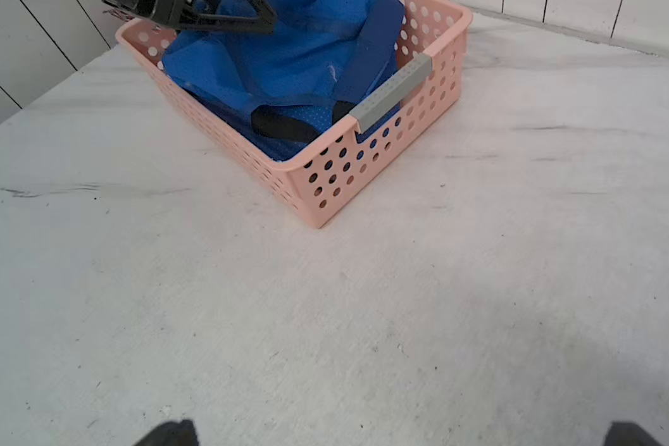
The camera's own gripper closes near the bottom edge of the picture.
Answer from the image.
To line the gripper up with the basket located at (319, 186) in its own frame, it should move 6 centimetres to the left and 4 centimetres down.
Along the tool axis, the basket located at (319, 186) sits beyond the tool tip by 22 centimetres.
